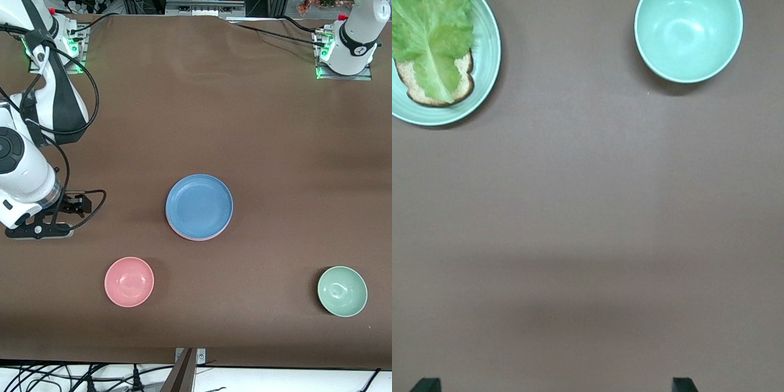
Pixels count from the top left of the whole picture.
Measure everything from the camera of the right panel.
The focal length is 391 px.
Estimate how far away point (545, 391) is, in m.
0.621
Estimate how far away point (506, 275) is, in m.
0.589
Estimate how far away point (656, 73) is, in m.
0.501
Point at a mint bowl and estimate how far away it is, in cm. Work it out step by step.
Location: (686, 34)
Edge pixels: (635, 39), (741, 39)
Apparent span = 741 - 635 = 106 px
True span ≈ 13.3 cm
Distance from the camera = focal length · true span / apparent span = 391 · 13.3 / 106 = 49.1 cm
